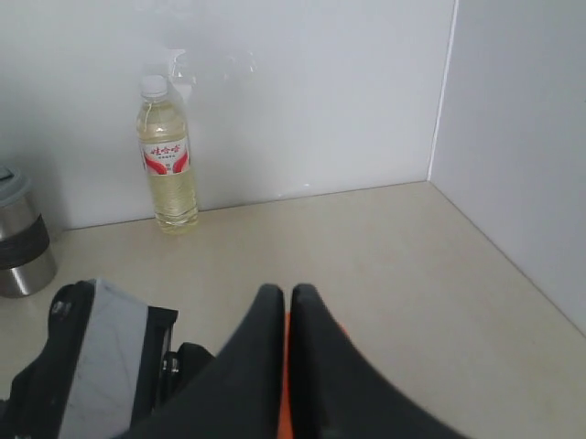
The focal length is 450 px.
What's the depth of pixel x=325, y=136 in this frame in centimeters?
approx. 68.6 cm
Of the two, pixel x=211, y=350 and pixel x=472, y=83, which is closest to the camera?
pixel x=211, y=350
What distance is pixel x=336, y=128 from the camera at in centimeters?
approx. 68.4 cm
